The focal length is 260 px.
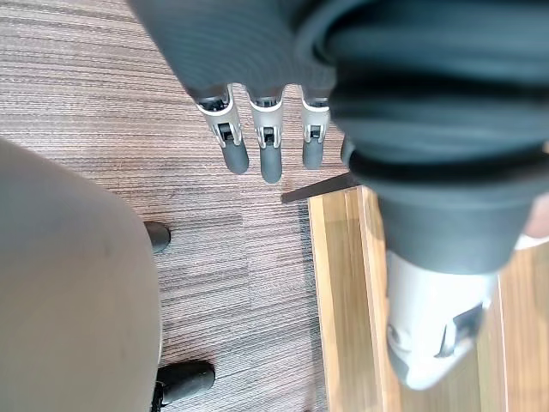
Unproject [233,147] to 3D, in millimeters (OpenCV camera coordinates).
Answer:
(-29, -39, 155)

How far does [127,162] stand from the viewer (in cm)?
47.6

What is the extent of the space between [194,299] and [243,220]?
0.186 metres

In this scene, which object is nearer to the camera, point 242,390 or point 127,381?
point 127,381

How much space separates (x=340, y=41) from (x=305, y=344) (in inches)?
25.96

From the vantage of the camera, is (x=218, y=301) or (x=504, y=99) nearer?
(x=504, y=99)

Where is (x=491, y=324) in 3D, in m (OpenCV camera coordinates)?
(0.194, 0.103, 0.237)

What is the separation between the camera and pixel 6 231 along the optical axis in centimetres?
8.9

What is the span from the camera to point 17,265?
8.9 cm

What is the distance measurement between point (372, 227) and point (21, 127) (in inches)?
22.87

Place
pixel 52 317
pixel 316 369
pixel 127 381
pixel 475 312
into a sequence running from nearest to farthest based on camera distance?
pixel 475 312 < pixel 52 317 < pixel 127 381 < pixel 316 369

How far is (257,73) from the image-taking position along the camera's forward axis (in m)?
0.073

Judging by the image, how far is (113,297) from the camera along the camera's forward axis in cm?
12.6

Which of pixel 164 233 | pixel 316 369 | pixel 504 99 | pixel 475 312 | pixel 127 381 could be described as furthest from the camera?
pixel 316 369

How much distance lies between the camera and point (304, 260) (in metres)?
0.611

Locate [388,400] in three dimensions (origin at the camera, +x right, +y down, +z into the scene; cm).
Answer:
(14.6, 25.7, 35.2)

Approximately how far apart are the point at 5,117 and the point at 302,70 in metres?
0.580

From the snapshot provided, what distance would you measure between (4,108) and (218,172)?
0.352 metres

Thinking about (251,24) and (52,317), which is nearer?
(251,24)

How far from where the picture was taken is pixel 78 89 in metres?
0.450

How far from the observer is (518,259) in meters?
0.215

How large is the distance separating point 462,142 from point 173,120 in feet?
1.796

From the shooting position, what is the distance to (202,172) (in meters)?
0.526
